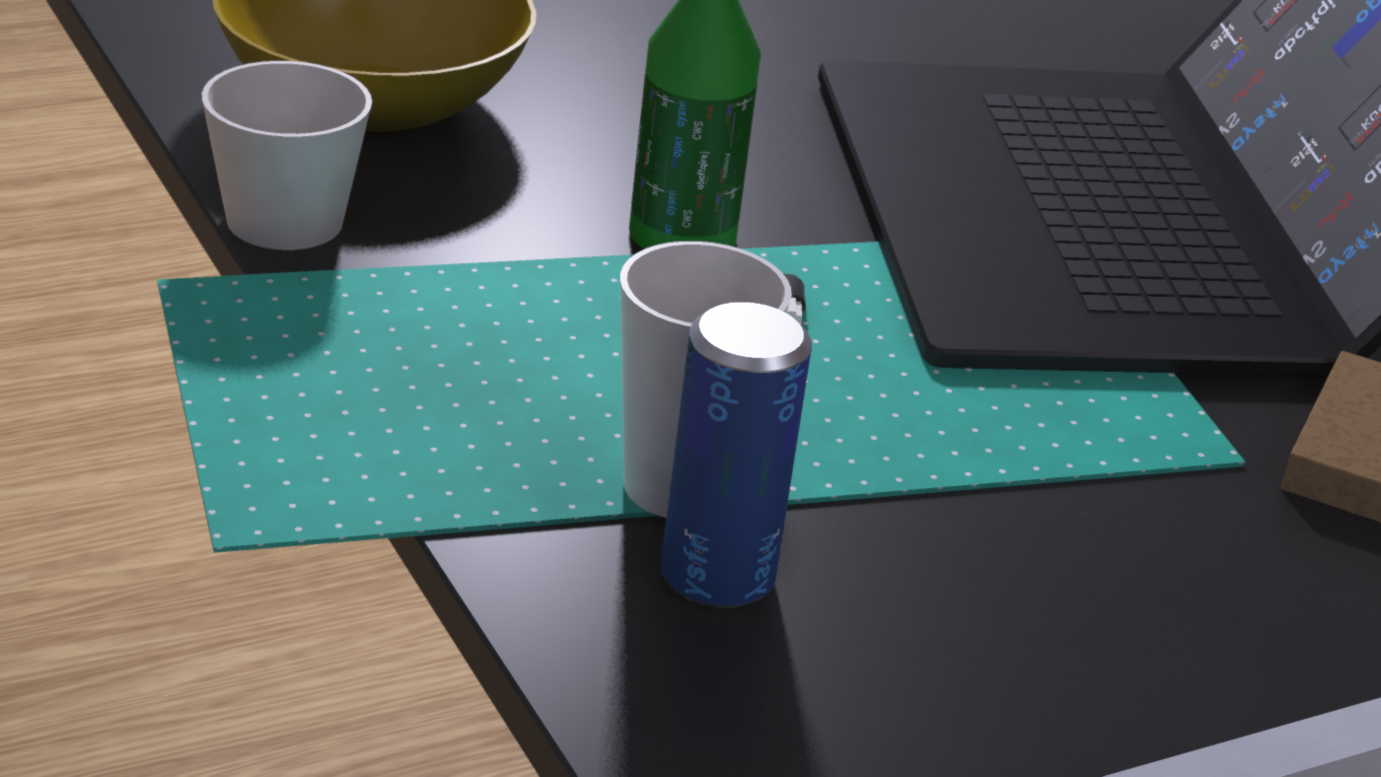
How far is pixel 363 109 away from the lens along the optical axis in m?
1.325

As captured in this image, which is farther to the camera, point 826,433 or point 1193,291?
point 1193,291

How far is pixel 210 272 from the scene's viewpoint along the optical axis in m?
2.864

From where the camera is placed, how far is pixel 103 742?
2176mm

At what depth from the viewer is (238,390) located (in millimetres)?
1217

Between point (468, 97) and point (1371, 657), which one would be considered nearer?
point (1371, 657)

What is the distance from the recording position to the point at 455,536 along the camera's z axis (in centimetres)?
114.0

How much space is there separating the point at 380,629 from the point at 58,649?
0.296 meters

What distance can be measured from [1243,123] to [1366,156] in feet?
0.416

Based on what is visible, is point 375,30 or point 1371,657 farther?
point 375,30

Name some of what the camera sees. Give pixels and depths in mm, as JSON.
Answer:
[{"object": "bowl", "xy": [390, 47], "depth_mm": 1546}, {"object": "can", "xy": [734, 454], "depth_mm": 1066}]

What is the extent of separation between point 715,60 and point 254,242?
0.268 meters

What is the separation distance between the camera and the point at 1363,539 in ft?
3.991

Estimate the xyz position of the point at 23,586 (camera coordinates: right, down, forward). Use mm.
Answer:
(-633, 188, 2347)

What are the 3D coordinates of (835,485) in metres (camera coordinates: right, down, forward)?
(0.071, 0.047, 1.203)

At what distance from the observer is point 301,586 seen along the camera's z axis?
7.846 ft

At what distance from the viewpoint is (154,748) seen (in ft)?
7.140

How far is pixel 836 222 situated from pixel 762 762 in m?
0.480
